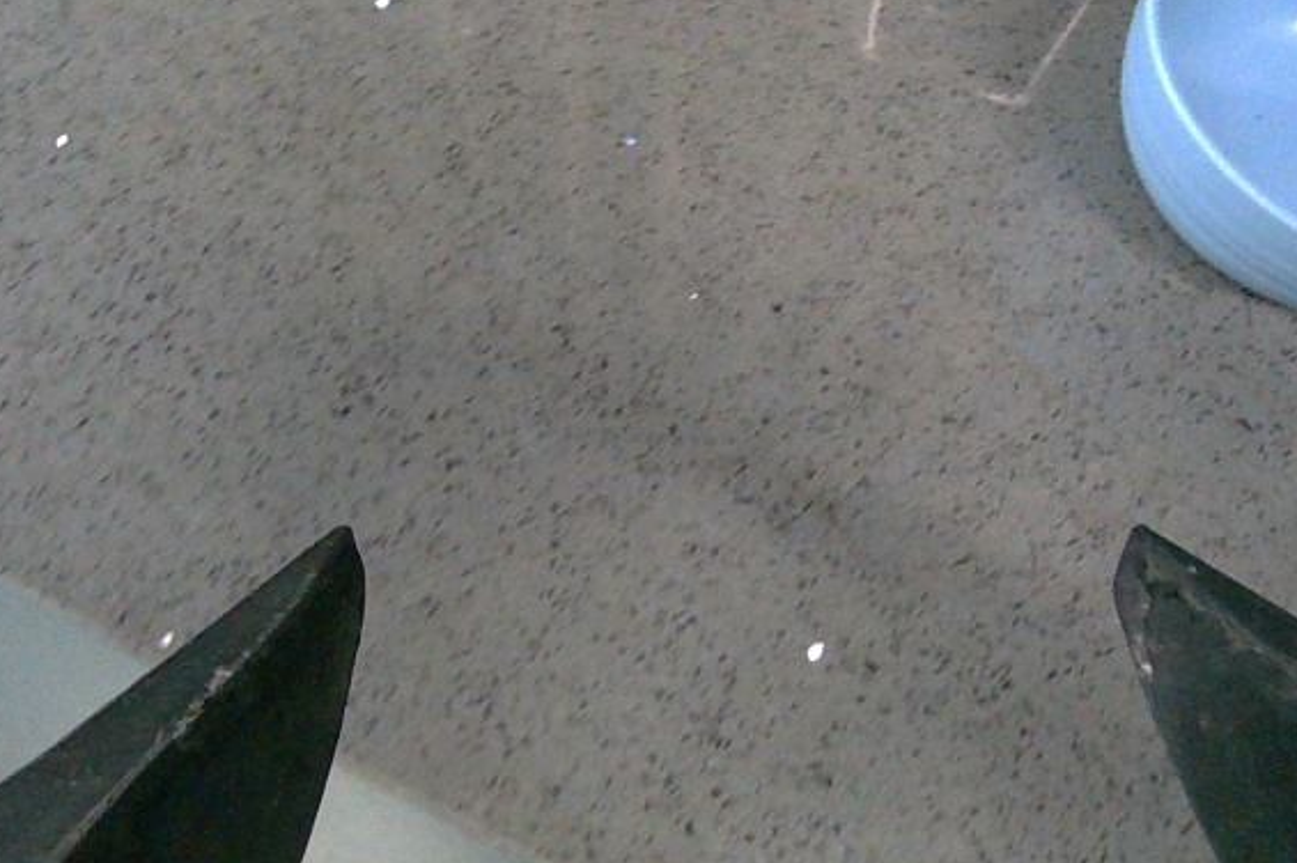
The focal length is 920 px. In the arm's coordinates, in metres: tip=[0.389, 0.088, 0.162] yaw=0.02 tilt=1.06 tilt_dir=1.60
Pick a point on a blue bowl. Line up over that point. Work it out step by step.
Blue bowl: pixel (1254, 33)
Spot straight below the gripper: (680, 740)
Error right in the image ≈ 0.178 m
Error up in the image ≈ 0.203 m
Image right, in the arm's axes = (cos(yaw), sin(yaw)) = (cos(0.02), sin(0.02)) = (1.000, 0.020)
Image up, in the arm's axes = (-sin(yaw), cos(yaw)) = (-0.020, 1.000)
Move = error right × image right + error up × image up = 0.178 × (1.000, 0.020) + 0.203 × (-0.020, 1.000) = (0.174, 0.207) m
Goal = tip + move = (0.389, 0.088) + (0.174, 0.207) = (0.563, 0.295) m
Length of the move = √(0.174² + 0.207²) = 0.270 m
Lined up to begin with (within 0.02 m)? 0.270 ≥ 0.02, so no
